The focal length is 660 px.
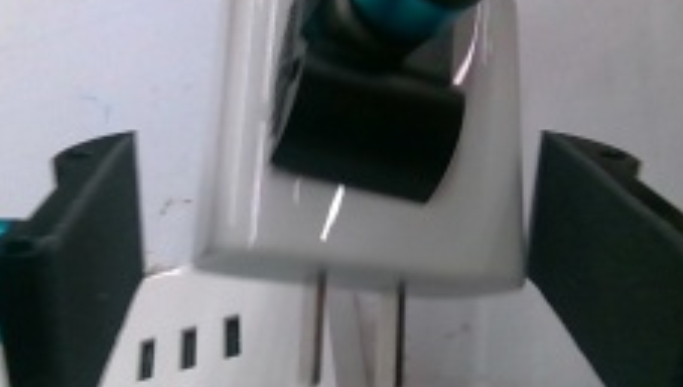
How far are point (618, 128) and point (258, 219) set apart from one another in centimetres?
16.6

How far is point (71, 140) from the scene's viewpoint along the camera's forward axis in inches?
12.86

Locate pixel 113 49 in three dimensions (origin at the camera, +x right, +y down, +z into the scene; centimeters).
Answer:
(-13.3, -8.4, 36.9)

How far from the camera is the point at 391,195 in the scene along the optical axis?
96 mm

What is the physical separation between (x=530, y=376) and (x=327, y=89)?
124 millimetres

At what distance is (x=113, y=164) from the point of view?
95 mm

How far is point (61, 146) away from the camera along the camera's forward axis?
1.073 feet

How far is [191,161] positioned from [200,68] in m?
0.065

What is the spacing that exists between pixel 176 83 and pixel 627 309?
0.900ft

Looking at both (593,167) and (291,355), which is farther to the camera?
(291,355)

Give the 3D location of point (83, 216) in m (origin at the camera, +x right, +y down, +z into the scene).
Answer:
(-0.034, 0.003, 0.083)

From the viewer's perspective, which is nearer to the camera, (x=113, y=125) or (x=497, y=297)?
(x=497, y=297)

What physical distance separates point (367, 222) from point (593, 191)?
31mm

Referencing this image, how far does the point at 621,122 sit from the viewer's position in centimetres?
22.2

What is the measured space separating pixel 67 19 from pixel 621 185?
409 millimetres

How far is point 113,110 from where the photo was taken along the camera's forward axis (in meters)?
0.330

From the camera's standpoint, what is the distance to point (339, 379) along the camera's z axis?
170 mm

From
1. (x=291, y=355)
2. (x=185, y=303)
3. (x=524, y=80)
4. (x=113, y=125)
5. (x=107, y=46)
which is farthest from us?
(x=107, y=46)

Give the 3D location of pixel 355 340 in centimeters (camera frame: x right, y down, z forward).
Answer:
(0.3, 4.3, 19.5)

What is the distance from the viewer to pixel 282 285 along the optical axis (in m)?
0.190

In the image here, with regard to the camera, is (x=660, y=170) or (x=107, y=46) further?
(x=107, y=46)

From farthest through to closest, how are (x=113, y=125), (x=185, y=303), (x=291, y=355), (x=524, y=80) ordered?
(x=113, y=125), (x=524, y=80), (x=185, y=303), (x=291, y=355)

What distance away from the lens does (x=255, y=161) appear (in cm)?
9.4
